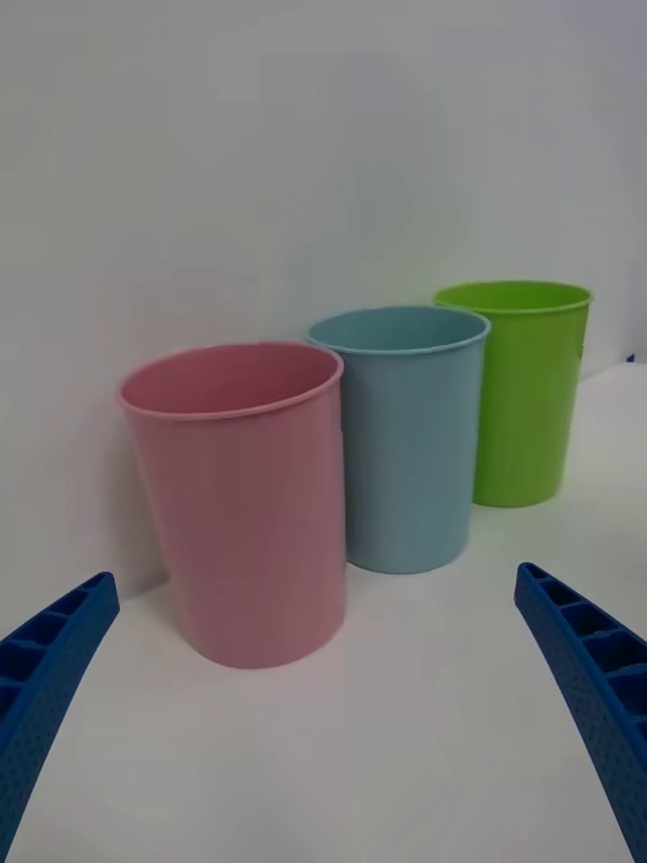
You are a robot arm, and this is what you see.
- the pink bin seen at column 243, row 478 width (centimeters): 14.4
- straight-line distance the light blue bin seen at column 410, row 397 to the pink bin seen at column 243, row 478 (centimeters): 15.9
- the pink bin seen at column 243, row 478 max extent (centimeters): 26.4
